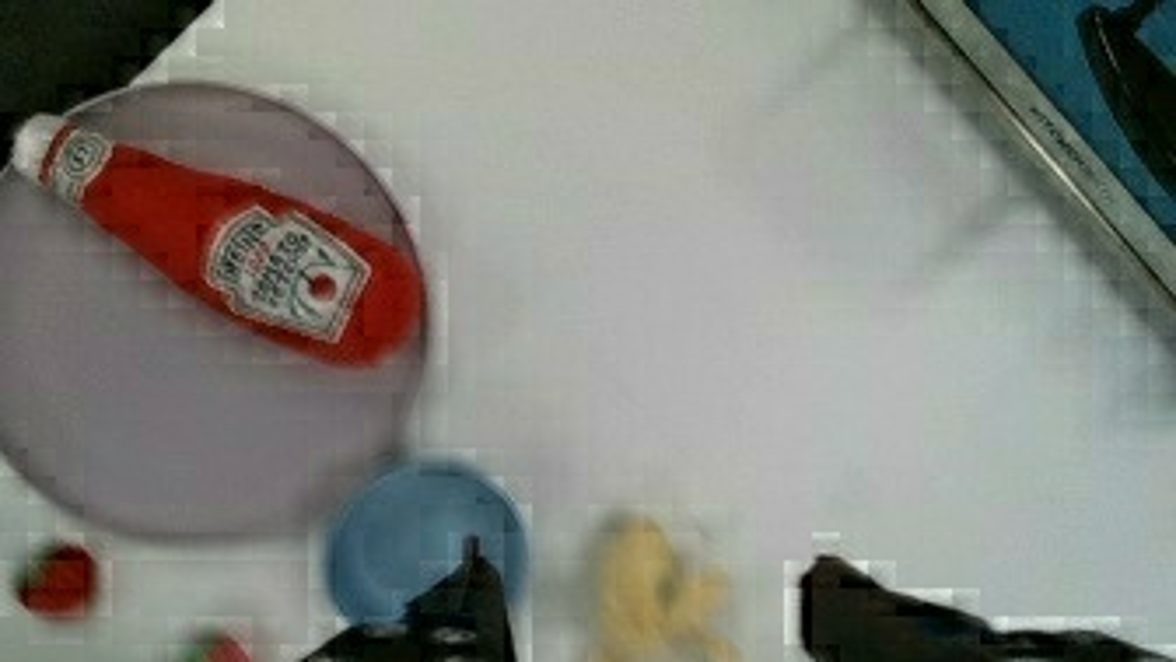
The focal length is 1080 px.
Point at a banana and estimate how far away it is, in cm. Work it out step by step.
Pixel: (645, 614)
Opposite edges: (586, 626), (729, 638)
Apparent size = √((729 − 586)² + (638 − 626)²) = 144 px
Real size ≈ 8.3 cm
Depth = focal length × real size / apparent size = 1080 × 8.3 / 144 = 62.2 cm
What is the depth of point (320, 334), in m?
0.58
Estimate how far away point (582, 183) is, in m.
0.62
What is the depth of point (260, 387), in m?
0.61
